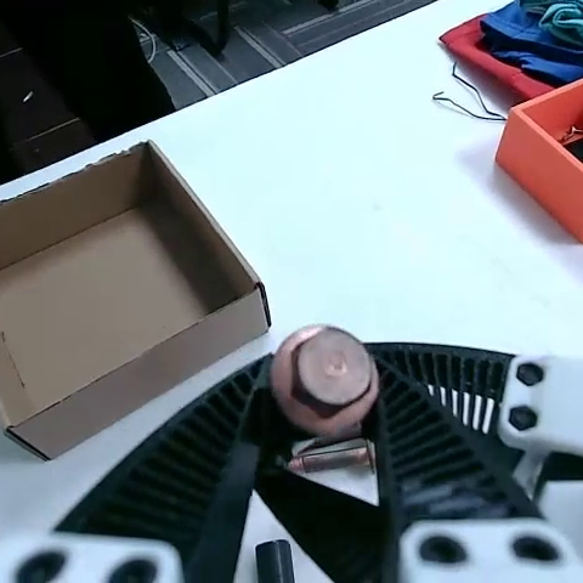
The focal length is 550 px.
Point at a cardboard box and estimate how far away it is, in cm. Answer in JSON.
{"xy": [96, 286], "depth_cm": 37.3}
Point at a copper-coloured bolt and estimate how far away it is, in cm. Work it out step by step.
Pixel: (323, 369)
Opposite edges: (293, 334), (353, 424)
Apparent size = sqrt((353 - 293)^2 + (424 - 334)^2) = 108 px
Physical size: about 2.2 cm
Distance from the camera = focal length * physical size / apparent size = 550 * 2.2 / 108 = 11.2 cm
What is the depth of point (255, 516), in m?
0.29
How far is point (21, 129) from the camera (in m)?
1.10
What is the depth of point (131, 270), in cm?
37.9
